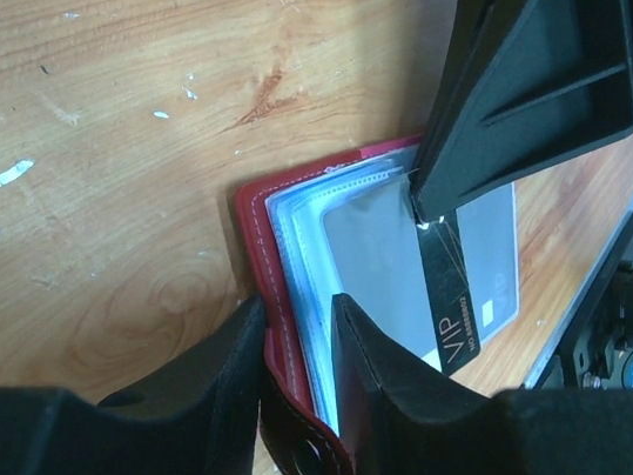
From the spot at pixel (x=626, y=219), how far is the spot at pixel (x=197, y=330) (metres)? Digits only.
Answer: 0.417
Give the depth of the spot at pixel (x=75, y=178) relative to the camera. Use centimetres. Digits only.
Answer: 11.4
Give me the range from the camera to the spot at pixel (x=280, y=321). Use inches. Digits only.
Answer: 5.9
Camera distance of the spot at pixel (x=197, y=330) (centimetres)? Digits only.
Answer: 13.8
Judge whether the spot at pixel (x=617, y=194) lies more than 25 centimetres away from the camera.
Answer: yes
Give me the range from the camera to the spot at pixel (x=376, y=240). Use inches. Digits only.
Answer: 6.8
